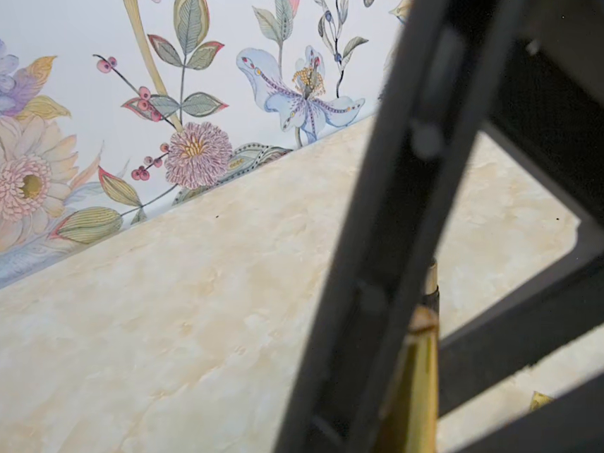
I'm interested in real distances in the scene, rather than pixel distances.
the spot at (221, 87) to the spot at (240, 408) straight line - 401mm
closer to viewer the spot at (193, 67) vs the spot at (240, 408) - the spot at (240, 408)
Distance (the spot at (193, 67), the spot at (228, 204)) - 160mm
the spot at (74, 62) vs the spot at (205, 171) nearer - the spot at (74, 62)
